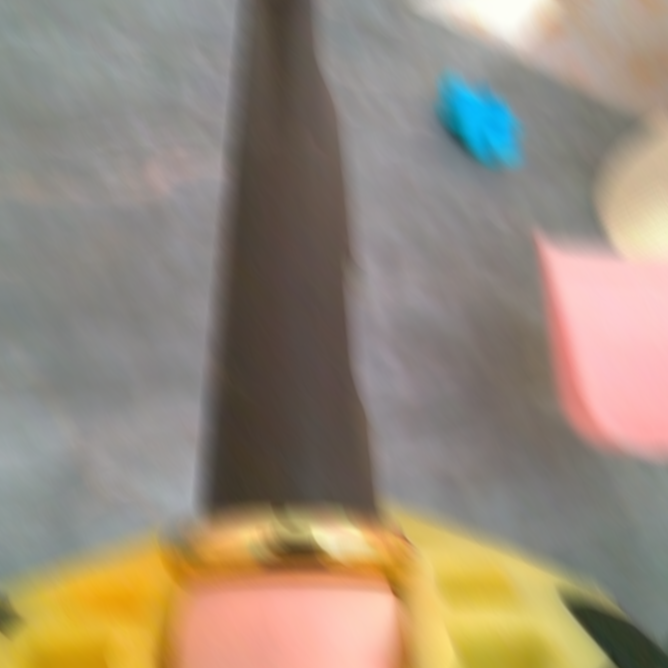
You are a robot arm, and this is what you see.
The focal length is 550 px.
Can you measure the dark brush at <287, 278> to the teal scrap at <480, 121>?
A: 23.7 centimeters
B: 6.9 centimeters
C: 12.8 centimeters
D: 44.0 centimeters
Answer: D: 44.0 centimeters
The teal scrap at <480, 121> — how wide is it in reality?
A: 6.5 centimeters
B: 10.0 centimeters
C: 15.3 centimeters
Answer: A: 6.5 centimeters
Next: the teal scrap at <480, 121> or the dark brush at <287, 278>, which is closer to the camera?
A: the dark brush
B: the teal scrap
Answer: A: the dark brush
